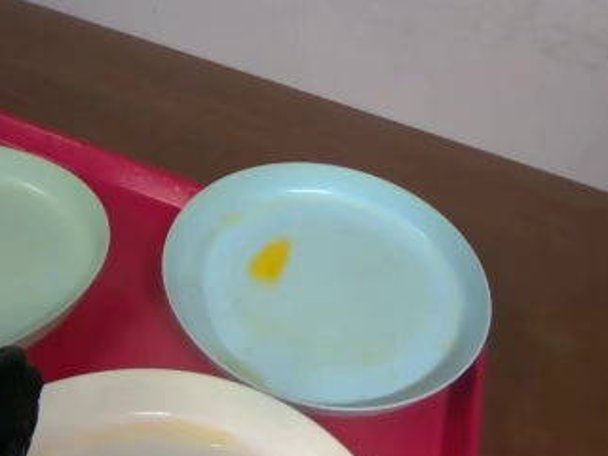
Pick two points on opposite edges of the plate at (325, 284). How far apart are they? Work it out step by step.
Actual span: about 18.4 cm
Edges: (174, 225), (479, 347)
Span in pixels = sqrt((479 - 174)^2 + (347 - 225)^2) = 328 px
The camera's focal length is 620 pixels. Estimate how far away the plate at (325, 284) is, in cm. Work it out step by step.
Distance = focal length * actual span / span in pixels = 620 * 18.4 / 328 = 34.8 cm
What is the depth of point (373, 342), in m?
0.34
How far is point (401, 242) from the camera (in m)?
0.41
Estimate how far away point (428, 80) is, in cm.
61.7
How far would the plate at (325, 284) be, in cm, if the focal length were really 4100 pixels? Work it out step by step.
Distance = focal length * actual span / span in pixels = 4100 * 18.4 / 328 = 230.0 cm
